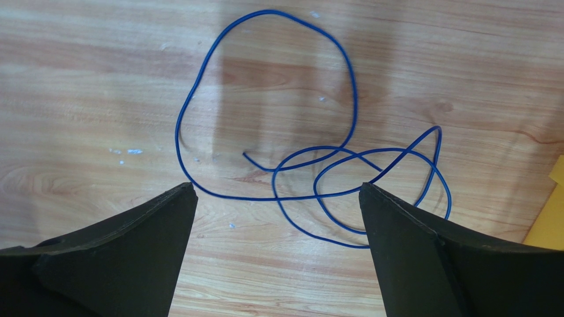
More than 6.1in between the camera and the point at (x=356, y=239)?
Yes
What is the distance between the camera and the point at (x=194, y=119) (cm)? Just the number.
15.9
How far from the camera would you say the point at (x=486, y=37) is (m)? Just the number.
0.129
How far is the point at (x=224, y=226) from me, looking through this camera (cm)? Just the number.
19.9
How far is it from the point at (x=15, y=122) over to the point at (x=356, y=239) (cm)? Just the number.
22.7
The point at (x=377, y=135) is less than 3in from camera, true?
No
